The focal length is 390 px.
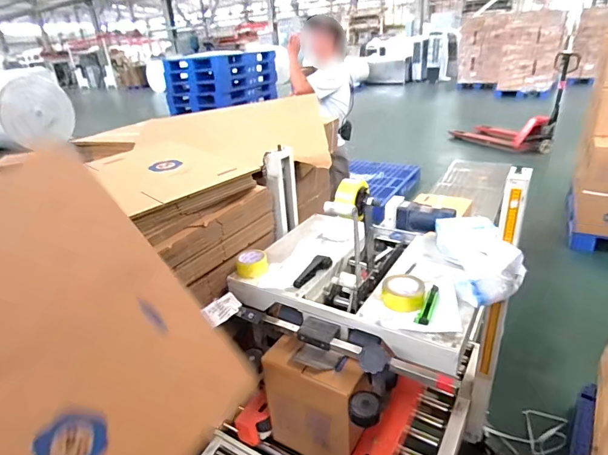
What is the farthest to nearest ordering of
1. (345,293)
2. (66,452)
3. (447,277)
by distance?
(345,293) > (447,277) > (66,452)

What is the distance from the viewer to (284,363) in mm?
1036

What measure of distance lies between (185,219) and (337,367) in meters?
0.561

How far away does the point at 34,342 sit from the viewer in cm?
58.5

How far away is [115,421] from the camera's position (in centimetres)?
64.7

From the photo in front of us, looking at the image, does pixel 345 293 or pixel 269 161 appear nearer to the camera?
pixel 345 293

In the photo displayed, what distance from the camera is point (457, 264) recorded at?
1122 mm

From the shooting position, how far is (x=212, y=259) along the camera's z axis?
1.171 meters

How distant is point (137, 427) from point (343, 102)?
90.61 inches

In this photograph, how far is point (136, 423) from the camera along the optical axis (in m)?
0.658

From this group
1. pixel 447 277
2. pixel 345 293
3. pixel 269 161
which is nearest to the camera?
pixel 447 277

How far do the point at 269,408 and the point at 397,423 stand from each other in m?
0.369

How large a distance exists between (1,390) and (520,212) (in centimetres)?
111.5

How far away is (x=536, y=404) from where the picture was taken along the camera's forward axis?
180.0 centimetres

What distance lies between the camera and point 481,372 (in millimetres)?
1240

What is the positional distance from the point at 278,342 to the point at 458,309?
1.611 feet

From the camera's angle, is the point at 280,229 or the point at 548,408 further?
the point at 548,408

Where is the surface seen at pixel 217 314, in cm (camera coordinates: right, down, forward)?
(-24.6, 24.8, 111.3)

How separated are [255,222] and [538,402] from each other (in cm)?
156.4

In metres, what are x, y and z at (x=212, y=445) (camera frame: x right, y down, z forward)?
(-0.272, 0.646, 1.159)

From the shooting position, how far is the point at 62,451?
0.618m

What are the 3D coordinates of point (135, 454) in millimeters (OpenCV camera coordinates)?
(-283, 382, 658)

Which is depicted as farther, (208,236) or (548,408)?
(548,408)
